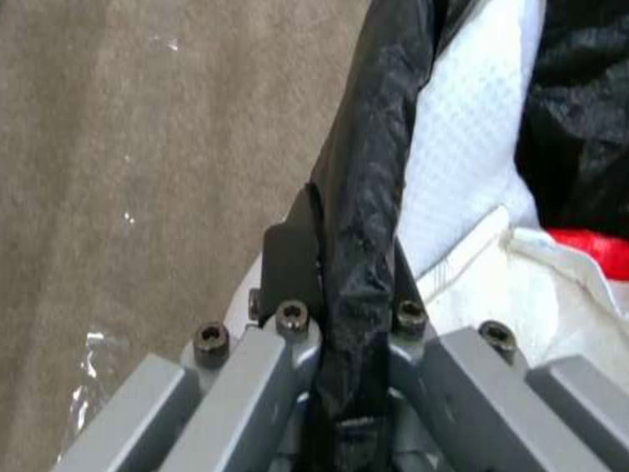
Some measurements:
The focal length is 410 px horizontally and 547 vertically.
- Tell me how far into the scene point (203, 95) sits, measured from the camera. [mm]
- 572 mm
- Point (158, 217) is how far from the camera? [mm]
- 511 mm
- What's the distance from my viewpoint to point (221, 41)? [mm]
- 604 mm
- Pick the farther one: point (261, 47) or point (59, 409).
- Point (261, 47)
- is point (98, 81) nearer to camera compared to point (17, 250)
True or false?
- False
